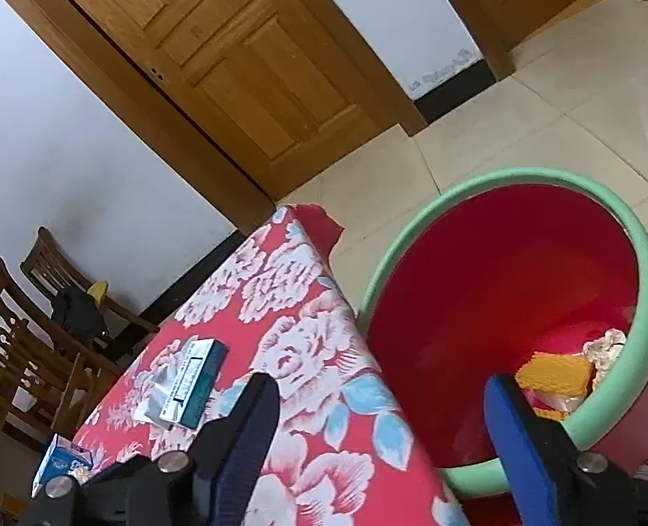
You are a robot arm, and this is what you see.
Question: How distant is the point at (x=35, y=308) from the point at (x=108, y=295) in m? Answer in a sentence.
Answer: The direct distance between the point at (x=108, y=295) and the point at (x=35, y=308) works out to 1.15 metres.

Question: Range to the point at (x=108, y=295) in m? Answer in a sentence.
Answer: From where the picture was taken, the point at (x=108, y=295) is about 2.26 metres away.

Question: The point at (x=35, y=308) vs the point at (x=516, y=44): is the first one nearer the camera?
Answer: yes

Question: If you measured from the camera, would the point at (x=124, y=221) or the point at (x=381, y=187) be closer? Answer in a sentence.
Answer: Weighing the point at (x=124, y=221) against the point at (x=381, y=187) for camera distance, the nearer is the point at (x=381, y=187).

